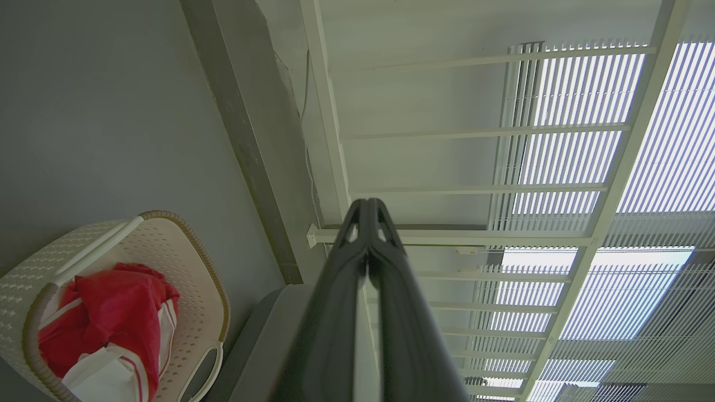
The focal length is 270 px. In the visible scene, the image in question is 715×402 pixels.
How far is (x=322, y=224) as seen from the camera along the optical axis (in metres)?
1.25

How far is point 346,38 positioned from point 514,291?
1.13 meters

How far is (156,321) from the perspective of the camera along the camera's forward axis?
39.9 cm

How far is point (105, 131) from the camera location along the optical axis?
0.42 meters

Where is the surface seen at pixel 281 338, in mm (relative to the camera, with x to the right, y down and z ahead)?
(-178, 346, 637)

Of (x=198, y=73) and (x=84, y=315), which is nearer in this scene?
(x=84, y=315)

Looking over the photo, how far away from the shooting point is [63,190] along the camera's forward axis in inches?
14.35

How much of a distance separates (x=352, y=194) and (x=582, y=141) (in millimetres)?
737

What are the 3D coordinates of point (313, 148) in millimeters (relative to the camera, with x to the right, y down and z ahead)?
(-177, -178, 1109)

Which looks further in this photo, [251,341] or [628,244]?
[628,244]

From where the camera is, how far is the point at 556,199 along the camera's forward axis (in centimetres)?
91.1

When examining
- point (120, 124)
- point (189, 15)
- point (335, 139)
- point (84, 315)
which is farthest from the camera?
point (335, 139)

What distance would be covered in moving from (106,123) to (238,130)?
30.6 cm

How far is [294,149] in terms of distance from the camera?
0.96 metres

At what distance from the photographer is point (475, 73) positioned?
811mm

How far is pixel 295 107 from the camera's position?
3.224 feet

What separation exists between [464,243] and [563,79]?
22.79 inches

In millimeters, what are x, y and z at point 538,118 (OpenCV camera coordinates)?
(546, -222, 808)

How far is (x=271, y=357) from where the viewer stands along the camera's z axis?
23.57 inches

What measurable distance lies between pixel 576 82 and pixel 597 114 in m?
0.12

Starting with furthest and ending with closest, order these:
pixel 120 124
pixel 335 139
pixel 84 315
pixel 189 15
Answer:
1. pixel 335 139
2. pixel 189 15
3. pixel 120 124
4. pixel 84 315

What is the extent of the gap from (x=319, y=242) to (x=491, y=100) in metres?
0.85

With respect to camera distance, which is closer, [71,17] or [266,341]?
[71,17]
